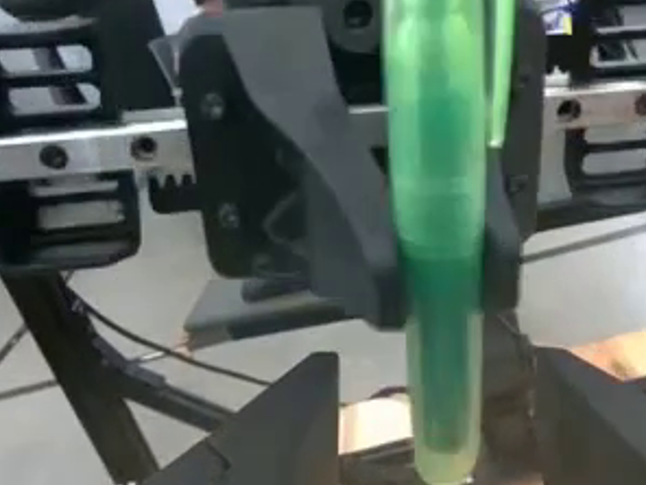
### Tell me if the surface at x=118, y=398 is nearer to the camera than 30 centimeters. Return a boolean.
False

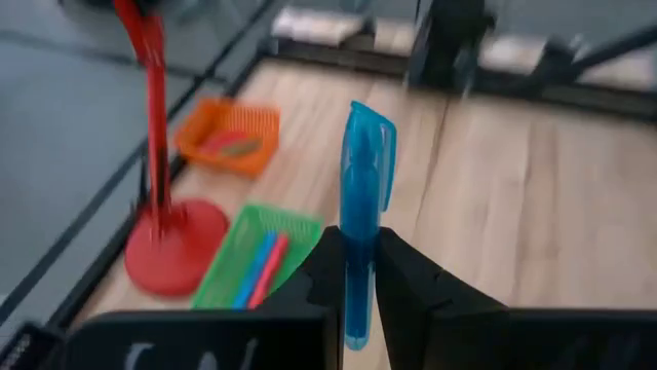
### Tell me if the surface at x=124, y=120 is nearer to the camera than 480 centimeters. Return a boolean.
True

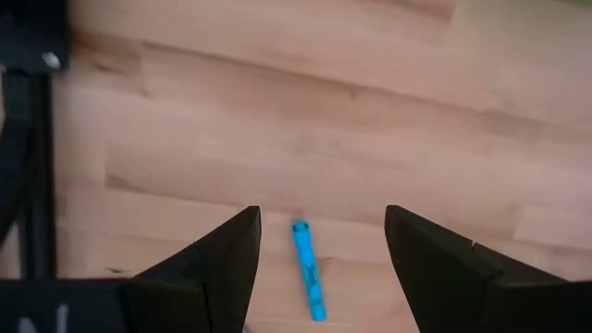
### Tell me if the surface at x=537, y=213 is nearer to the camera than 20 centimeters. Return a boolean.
False

